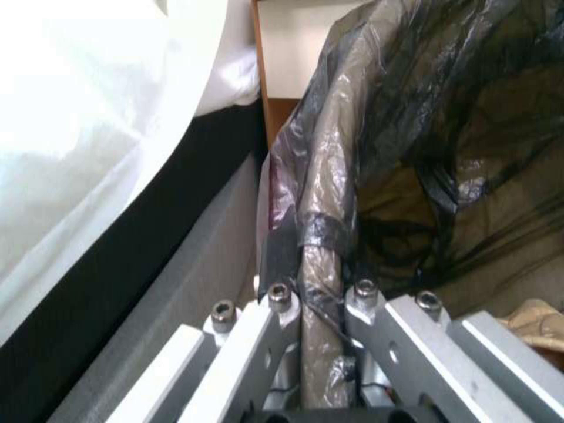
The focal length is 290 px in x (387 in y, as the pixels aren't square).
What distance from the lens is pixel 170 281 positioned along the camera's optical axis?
448 mm

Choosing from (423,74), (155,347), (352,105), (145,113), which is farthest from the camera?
(155,347)

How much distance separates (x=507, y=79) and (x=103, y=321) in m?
0.438

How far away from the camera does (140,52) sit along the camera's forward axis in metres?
0.287

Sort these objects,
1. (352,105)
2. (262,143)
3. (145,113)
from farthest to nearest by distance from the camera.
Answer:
(262,143), (145,113), (352,105)

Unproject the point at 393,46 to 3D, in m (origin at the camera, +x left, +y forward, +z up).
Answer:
(-0.049, 0.124, 0.055)

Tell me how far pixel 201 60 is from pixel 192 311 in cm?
29.7

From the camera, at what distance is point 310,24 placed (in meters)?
0.521

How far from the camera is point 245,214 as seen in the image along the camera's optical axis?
65.3 centimetres

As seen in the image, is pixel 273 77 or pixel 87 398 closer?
pixel 87 398

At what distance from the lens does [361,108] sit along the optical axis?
118 mm

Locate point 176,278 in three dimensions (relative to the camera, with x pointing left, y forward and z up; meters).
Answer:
(0.165, 0.453, -0.077)

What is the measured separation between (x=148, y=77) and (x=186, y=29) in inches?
2.52

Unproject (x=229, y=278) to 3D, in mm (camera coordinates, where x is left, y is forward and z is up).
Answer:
(105, 587, -100)

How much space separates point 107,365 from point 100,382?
17mm

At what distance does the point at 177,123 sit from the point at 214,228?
8.59 inches

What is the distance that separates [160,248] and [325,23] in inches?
15.79

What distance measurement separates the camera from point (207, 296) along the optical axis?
1.679 ft

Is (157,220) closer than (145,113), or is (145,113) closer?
(145,113)

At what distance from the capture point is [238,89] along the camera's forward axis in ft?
1.758

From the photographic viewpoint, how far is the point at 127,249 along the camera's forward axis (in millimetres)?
378

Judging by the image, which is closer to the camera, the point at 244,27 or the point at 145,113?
the point at 145,113

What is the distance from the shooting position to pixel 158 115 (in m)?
0.322
